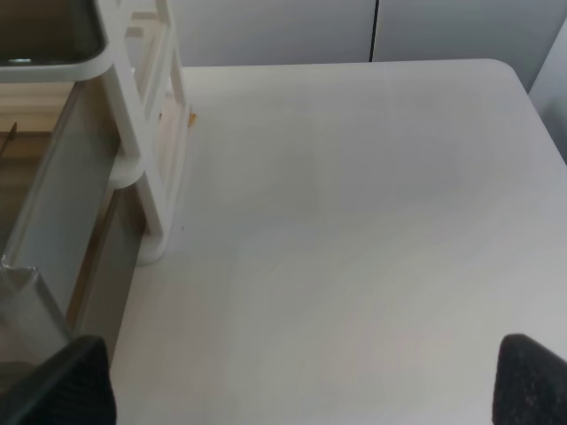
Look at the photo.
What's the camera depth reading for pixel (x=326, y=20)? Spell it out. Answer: Six hundred fifty-four millimetres
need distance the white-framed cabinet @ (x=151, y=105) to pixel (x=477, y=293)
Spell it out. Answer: Two hundred eighty-seven millimetres
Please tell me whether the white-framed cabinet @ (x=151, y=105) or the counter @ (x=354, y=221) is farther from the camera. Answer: The counter
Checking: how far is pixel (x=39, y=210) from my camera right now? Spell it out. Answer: Two hundred sixty-one millimetres
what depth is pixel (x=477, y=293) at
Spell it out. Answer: Four hundred seventeen millimetres
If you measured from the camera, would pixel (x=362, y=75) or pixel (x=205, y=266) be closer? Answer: Pixel (x=205, y=266)
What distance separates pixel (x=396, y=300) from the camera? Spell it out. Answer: Four hundred sixteen millimetres
